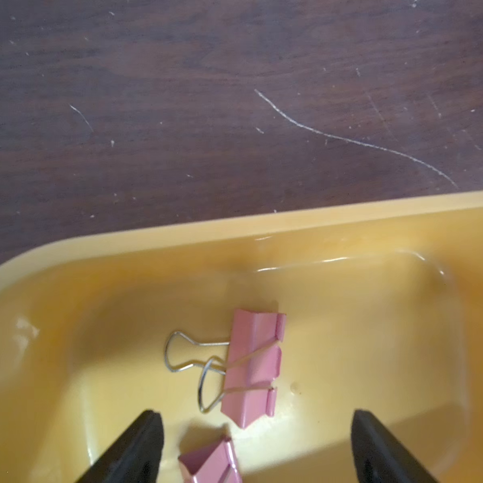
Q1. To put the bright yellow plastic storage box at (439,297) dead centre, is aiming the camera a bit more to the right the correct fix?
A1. yes

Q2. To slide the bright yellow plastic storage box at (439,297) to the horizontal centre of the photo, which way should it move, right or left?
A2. left

